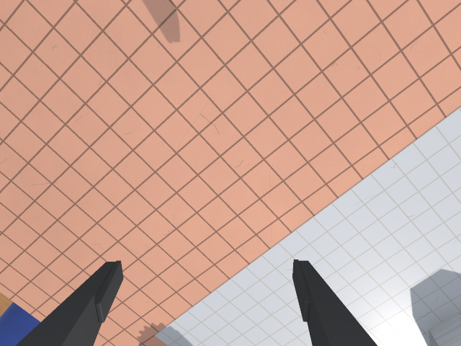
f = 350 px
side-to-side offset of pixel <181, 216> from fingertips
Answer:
Left: 1.6 cm.
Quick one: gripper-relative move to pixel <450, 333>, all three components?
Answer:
Right: 12.6 cm, down: 6.6 cm, forward: 3.3 cm.
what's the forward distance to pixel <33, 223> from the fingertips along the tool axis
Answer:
4.8 cm.
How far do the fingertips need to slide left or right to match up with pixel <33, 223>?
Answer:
Left: 9.3 cm.
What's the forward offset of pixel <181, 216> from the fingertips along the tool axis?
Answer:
4.5 cm.
